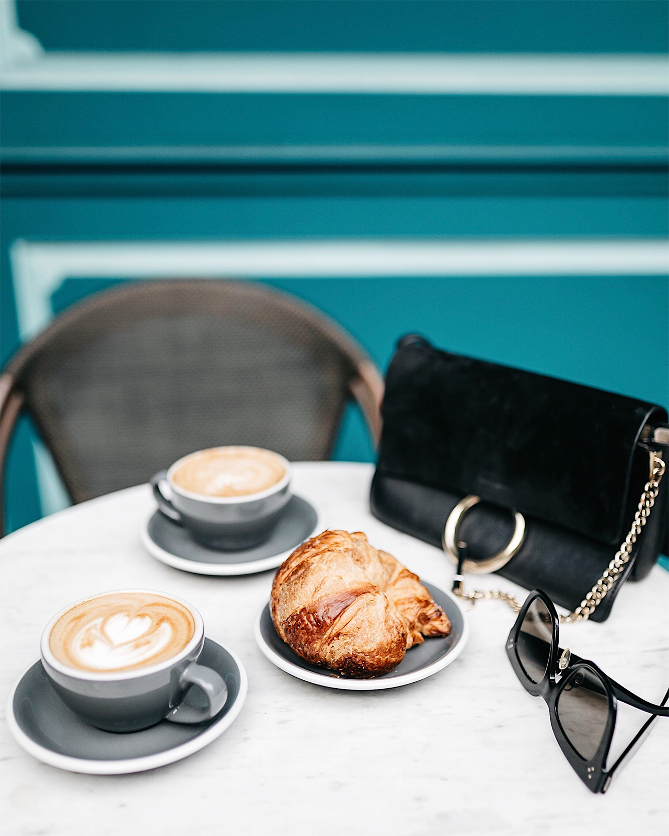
true width of the second coffee cup @ (x=225, y=495): 11.0 cm
the cappuccino cup @ (x=130, y=660) width estimate: 8.7 cm
the gray coffee cup @ (x=137, y=685) width: 10.3 cm
the second coffee cup @ (x=225, y=495) vs the gray coffee cup @ (x=137, y=685) nearer camera: The gray coffee cup
